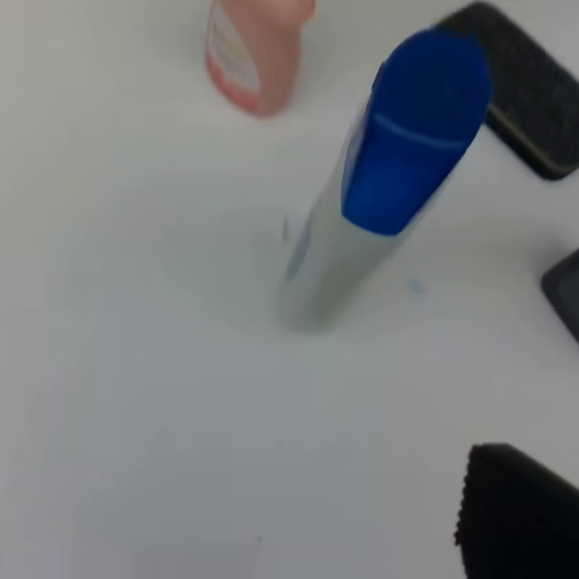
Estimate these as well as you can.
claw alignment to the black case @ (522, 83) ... Right by 165 mm, then up by 26 mm
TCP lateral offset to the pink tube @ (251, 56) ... Right by 21 mm
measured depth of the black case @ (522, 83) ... 387 mm
